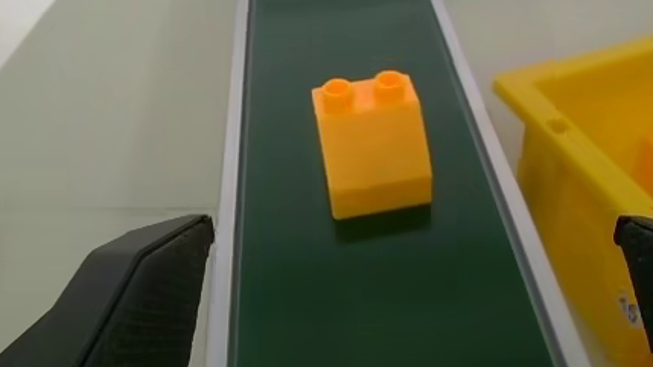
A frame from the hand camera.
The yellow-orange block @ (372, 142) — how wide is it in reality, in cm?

3.0

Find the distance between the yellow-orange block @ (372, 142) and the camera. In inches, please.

6.8

